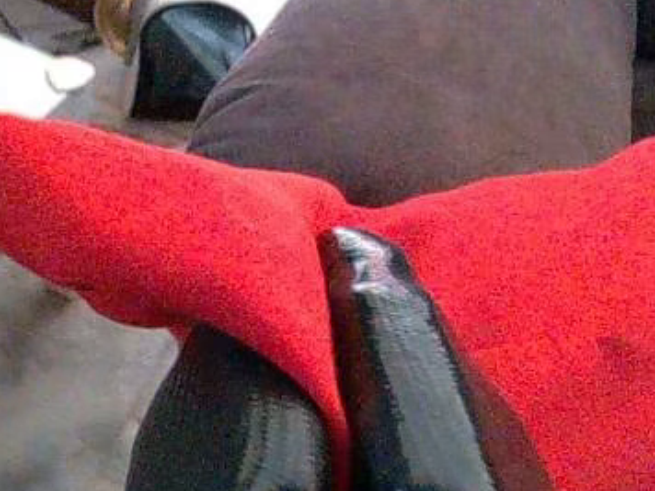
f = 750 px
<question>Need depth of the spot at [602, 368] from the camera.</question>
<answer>That's 10.3 centimetres.</answer>
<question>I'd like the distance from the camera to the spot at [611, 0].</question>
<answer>About 62.8 centimetres.</answer>
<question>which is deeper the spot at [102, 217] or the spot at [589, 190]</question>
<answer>The spot at [589, 190] is the more distant one.</answer>
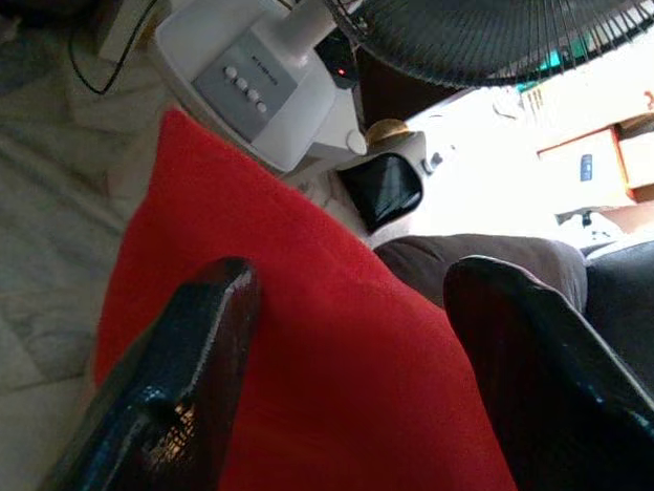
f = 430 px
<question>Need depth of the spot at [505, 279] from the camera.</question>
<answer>That's 8.1 centimetres.</answer>
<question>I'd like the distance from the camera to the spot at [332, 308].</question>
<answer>About 10.1 centimetres.</answer>
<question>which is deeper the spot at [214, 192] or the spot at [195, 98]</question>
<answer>The spot at [195, 98] is the more distant one.</answer>
